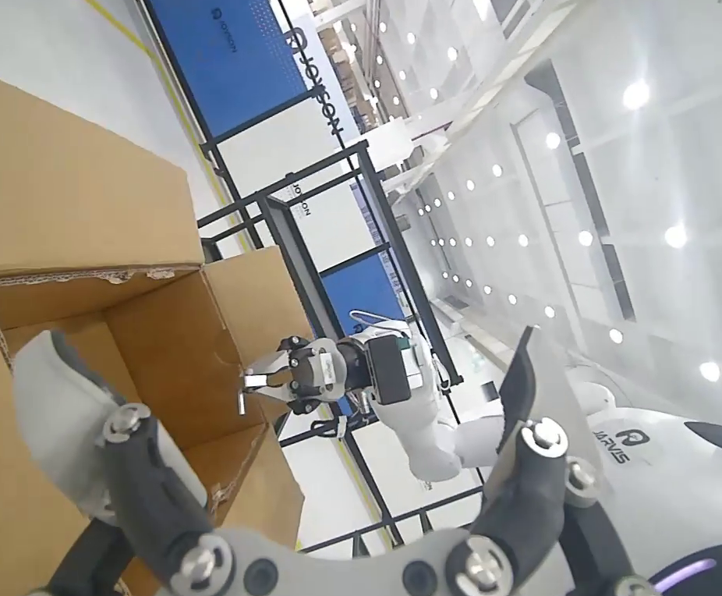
the box near [61, 193] range from camera	24 centimetres
distance camera to pixel [138, 281]	37 centimetres
measured depth of pixel [669, 576]	32 centimetres
